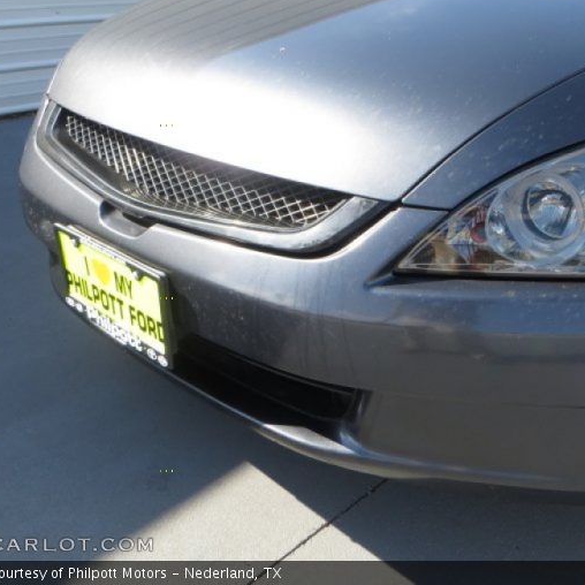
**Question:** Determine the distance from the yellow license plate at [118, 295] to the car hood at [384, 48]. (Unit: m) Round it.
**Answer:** My estimate is 0.59 m.

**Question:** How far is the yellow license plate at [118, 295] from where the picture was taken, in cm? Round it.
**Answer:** Estimated at 210 cm.

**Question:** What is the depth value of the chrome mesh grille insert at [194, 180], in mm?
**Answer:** Close to 2021 mm.

